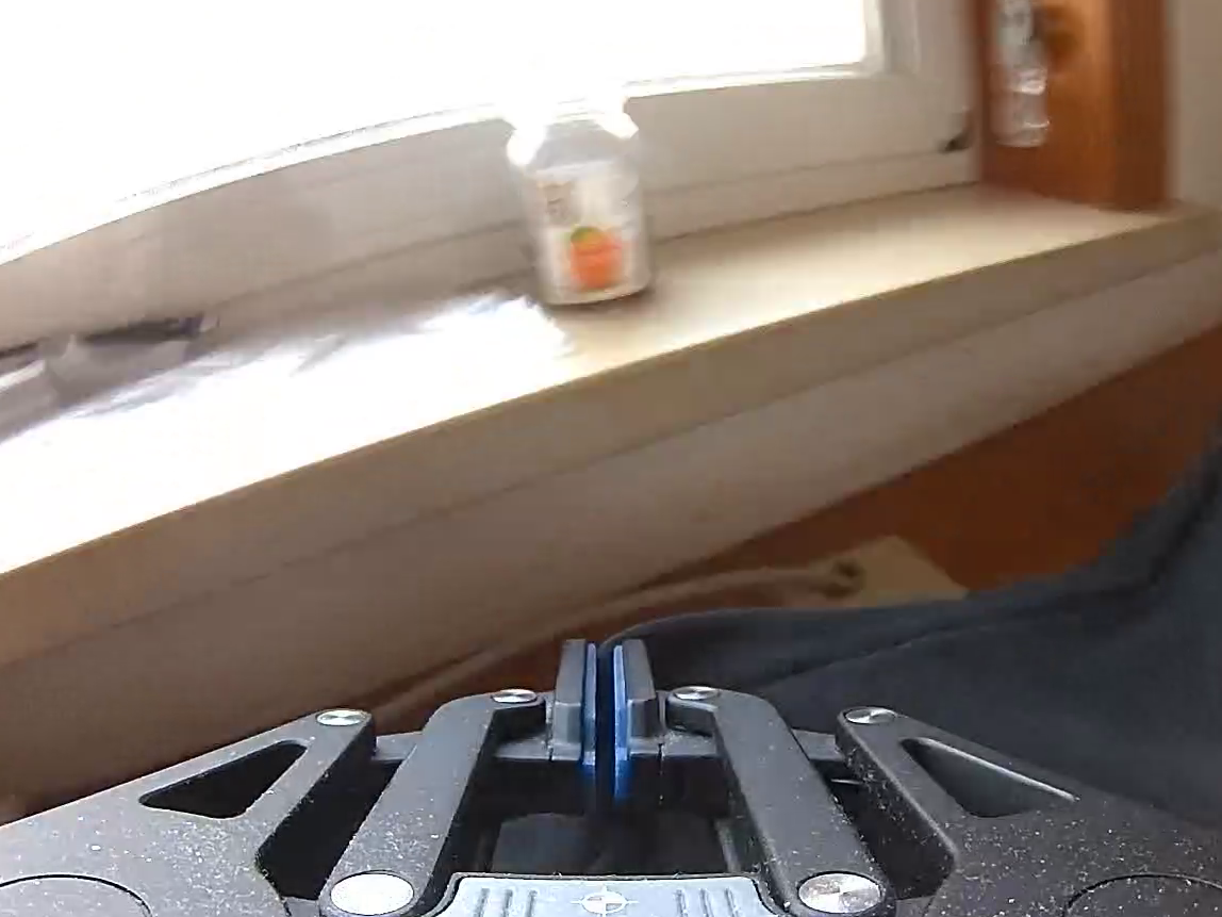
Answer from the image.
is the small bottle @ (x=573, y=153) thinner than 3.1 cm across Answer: No
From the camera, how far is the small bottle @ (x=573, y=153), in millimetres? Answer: 269
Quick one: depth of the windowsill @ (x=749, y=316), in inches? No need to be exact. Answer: 10
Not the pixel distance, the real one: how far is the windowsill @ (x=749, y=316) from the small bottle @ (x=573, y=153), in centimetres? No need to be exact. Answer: 9
